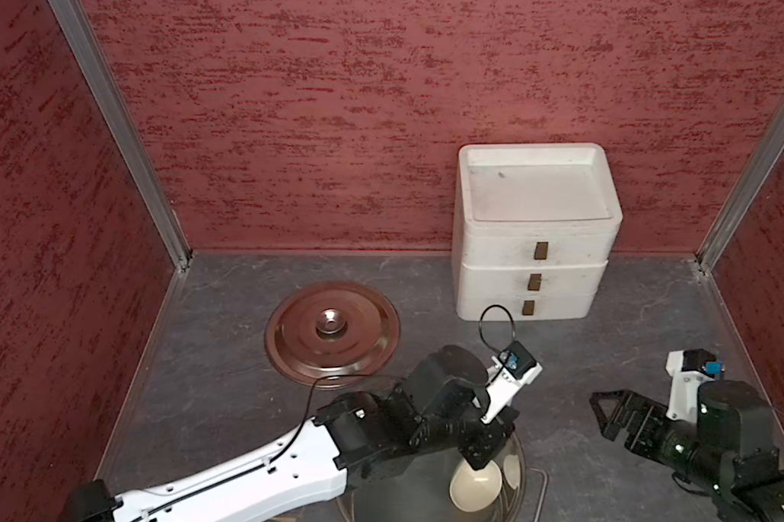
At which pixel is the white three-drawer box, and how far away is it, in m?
(537, 227), 0.935 m
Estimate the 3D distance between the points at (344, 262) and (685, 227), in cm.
76.1
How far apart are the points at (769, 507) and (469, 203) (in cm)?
62.7
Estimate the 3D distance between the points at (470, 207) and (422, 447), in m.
0.512
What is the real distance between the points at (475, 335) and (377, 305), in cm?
21.1
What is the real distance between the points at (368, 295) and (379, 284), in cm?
4.6
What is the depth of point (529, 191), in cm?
100.8
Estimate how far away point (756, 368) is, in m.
1.105
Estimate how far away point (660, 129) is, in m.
1.029
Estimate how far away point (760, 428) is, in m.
0.536
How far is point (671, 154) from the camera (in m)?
1.068
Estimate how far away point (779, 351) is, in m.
1.037
